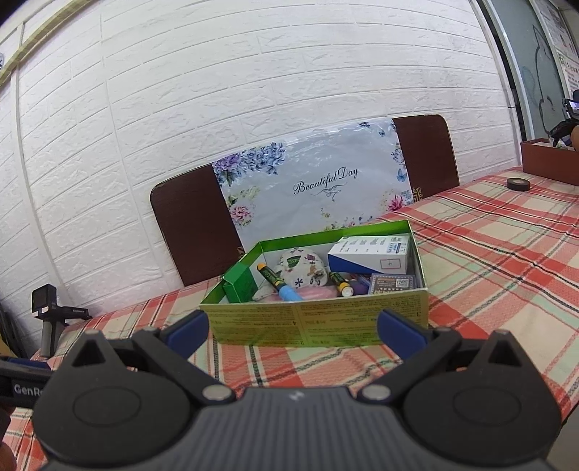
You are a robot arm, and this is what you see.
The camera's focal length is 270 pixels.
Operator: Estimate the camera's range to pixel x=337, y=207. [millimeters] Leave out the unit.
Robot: 636
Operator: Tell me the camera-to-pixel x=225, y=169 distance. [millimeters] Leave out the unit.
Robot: 555
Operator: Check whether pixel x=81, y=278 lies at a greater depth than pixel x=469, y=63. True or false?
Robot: False.
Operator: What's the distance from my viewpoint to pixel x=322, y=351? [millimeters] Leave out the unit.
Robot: 287
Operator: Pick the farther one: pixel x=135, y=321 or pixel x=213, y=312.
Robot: pixel x=135, y=321
